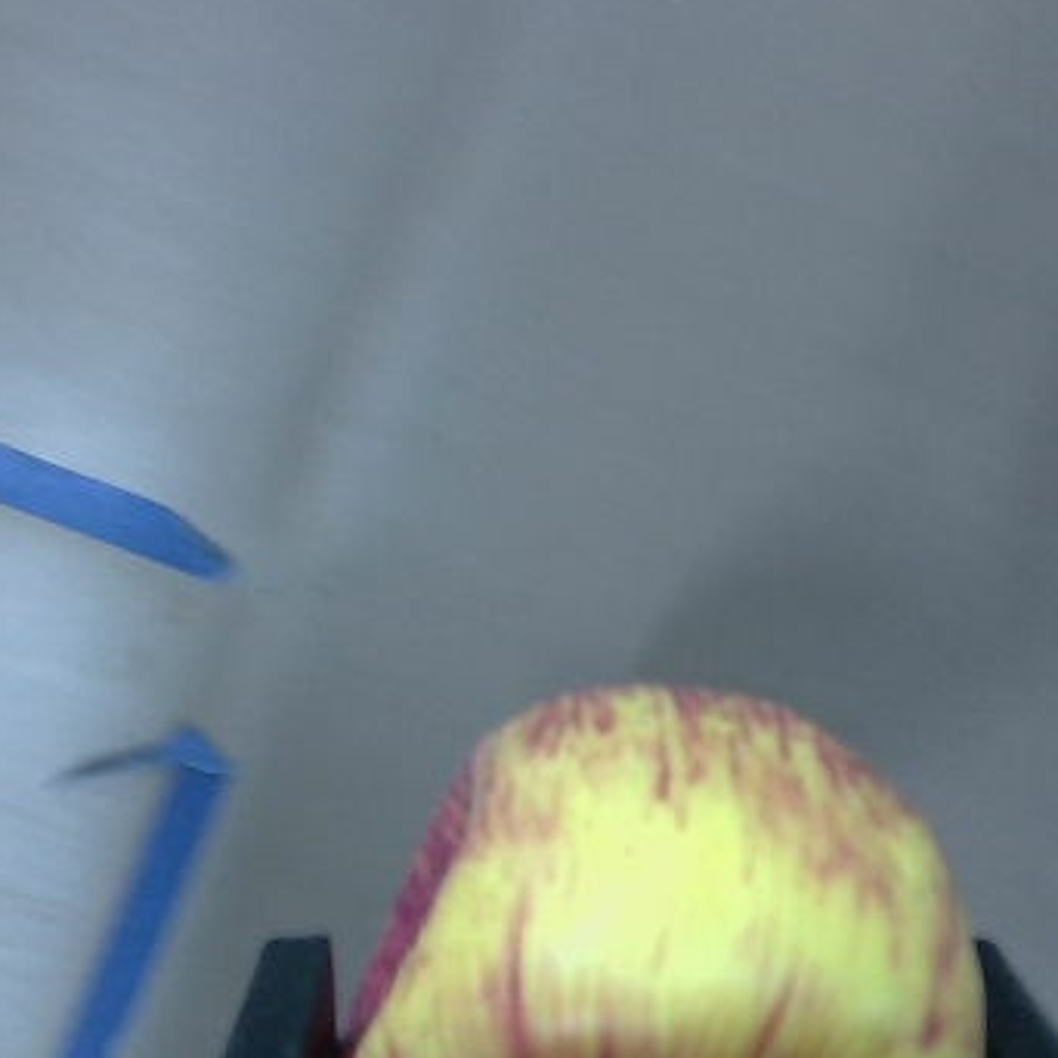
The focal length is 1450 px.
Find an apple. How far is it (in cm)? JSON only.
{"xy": [666, 1040], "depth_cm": 11.2}
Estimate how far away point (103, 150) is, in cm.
24.4
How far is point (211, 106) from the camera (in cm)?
24.2
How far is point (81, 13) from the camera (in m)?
0.24
